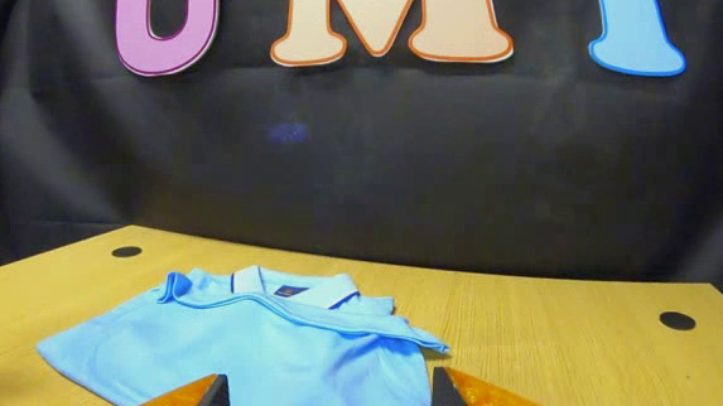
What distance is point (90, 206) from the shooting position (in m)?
0.71

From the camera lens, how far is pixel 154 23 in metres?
0.58

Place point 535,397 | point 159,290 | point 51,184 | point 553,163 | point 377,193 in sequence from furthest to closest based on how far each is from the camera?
point 51,184, point 377,193, point 553,163, point 159,290, point 535,397

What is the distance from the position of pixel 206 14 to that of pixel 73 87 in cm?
35.6

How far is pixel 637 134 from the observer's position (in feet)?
1.57

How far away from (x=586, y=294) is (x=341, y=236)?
38.0 centimetres

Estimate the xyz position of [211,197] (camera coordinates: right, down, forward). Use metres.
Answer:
(-0.255, -0.011, 0.656)

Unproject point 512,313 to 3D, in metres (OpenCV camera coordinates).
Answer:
(0.181, 0.147, 0.440)

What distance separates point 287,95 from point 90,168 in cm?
46.7

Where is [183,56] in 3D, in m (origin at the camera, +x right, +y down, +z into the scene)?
(-0.291, -0.279, 0.585)

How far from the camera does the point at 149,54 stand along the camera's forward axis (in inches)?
23.51

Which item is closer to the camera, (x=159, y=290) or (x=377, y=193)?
(x=159, y=290)

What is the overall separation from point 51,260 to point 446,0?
2.550 ft

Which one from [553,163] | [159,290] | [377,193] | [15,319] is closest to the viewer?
[15,319]

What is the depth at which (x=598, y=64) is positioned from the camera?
47.1cm

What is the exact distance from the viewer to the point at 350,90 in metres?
0.56

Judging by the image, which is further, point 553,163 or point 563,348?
point 553,163

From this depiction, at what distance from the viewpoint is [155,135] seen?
2.094 feet

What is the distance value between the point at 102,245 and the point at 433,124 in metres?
0.61

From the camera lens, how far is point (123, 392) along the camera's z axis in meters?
0.26

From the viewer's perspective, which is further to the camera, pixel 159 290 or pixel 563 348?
pixel 159 290

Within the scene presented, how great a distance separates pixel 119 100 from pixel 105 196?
230 mm

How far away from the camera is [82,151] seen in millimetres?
680
